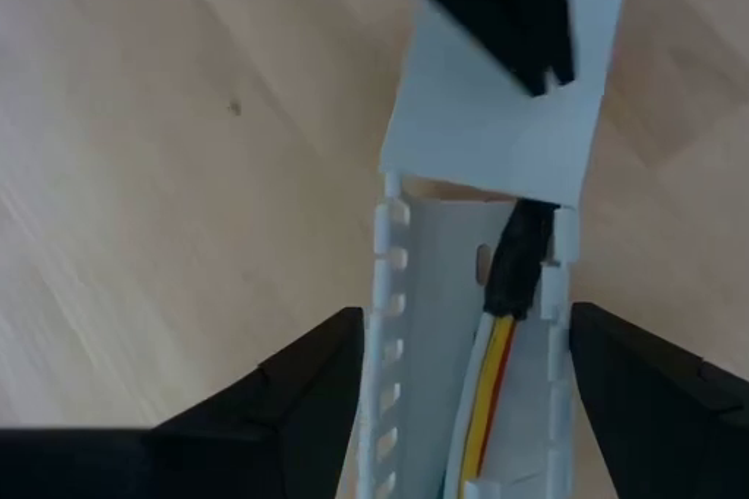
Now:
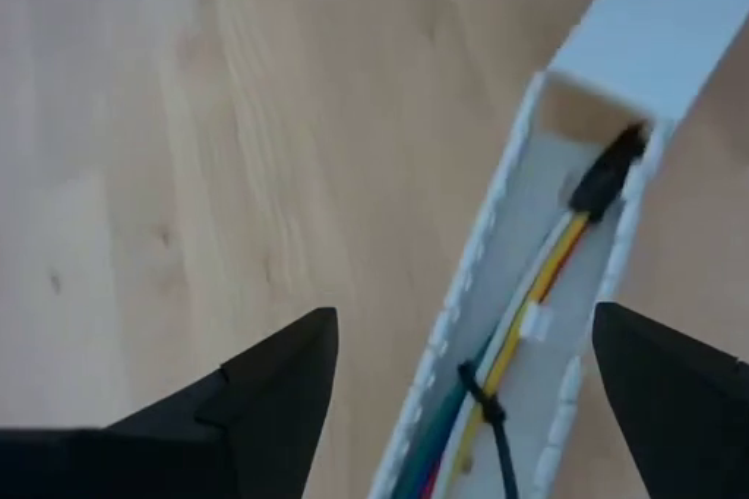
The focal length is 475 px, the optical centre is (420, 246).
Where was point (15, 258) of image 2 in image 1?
out of view
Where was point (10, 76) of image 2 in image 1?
out of view
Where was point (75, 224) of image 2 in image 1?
out of view
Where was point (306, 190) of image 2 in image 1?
[156, 353]
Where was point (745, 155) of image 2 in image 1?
[655, 147]
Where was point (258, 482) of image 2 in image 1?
on the gripper
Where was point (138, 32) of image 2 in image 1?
out of view
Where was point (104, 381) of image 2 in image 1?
out of view
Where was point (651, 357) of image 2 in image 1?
on the gripper
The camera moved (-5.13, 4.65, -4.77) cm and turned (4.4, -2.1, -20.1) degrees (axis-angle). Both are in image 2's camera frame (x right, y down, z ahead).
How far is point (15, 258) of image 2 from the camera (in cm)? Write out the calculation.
In image 1: out of view, so can't triangulate
Depth ≈ 26.1 cm
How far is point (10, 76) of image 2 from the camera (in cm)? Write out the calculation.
In image 1: out of view, so can't triangulate
Depth ≈ 29.1 cm
